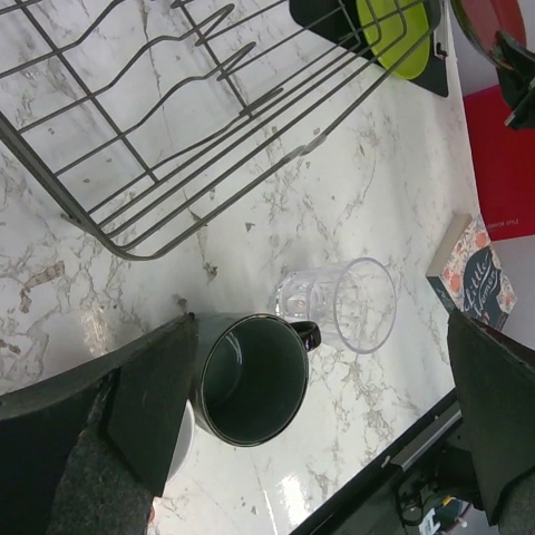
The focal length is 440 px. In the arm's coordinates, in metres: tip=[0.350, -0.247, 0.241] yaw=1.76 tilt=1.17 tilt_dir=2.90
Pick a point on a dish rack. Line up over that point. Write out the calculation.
Dish rack: pixel (56, 100)
Where the gripper would land: (103, 322)
Offset right in the picture ~ -0.040 m
Offset up in the picture ~ 0.151 m
Picture right, in the arm's axes = (cos(yaw), sin(yaw)) = (cos(1.76), sin(1.76)) = (-0.188, 0.982)
Picture up, in the arm's axes = (-sin(yaw), cos(yaw)) = (-0.982, -0.188)
Move = offset right * picture right + offset up * picture up = -0.040 * (-0.188, 0.982) + 0.151 * (-0.982, -0.188) = (-0.141, -0.068) m
Goal = tip + move = (0.350, -0.247) + (-0.141, -0.068) = (0.209, -0.315) m
Distance to move = sqrt((-0.141)**2 + (-0.068)**2) = 0.157 m
Already lined up (within 0.02 m)? 0.157 >= 0.02, so no
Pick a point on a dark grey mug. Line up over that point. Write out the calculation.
Dark grey mug: pixel (251, 372)
Where the gripper would land: (103, 322)
Offset right in the picture ~ 0.115 m
Offset up in the picture ~ -0.043 m
Picture right, in the arm's axes = (cos(yaw), sin(yaw)) = (cos(1.76), sin(1.76)) = (-0.188, 0.982)
Picture up, in the arm's axes = (-sin(yaw), cos(yaw)) = (-0.982, -0.188)
Move = offset right * picture right + offset up * picture up = 0.115 * (-0.188, 0.982) + (-0.043) * (-0.982, -0.188) = (0.021, 0.121) m
Goal = tip + move = (0.350, -0.247) + (0.021, 0.121) = (0.371, -0.126) m
Distance to move = sqrt(0.021**2 + 0.121**2) = 0.123 m
Already lined up (within 0.02 m)? 0.123 >= 0.02, so no
